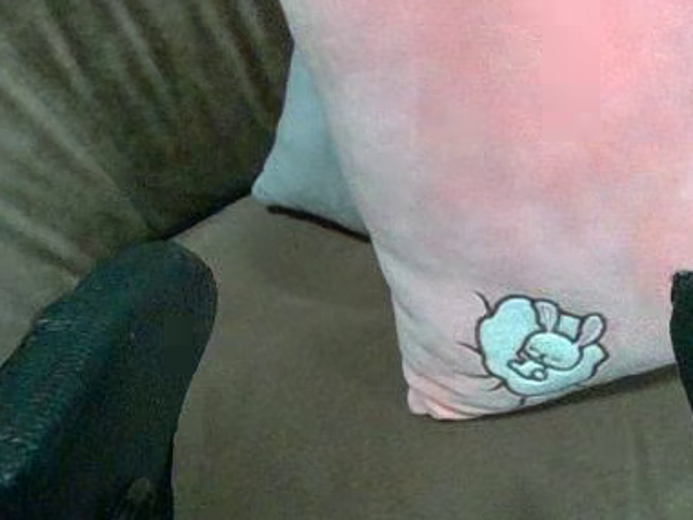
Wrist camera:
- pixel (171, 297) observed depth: 9 cm
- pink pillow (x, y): (548, 100)
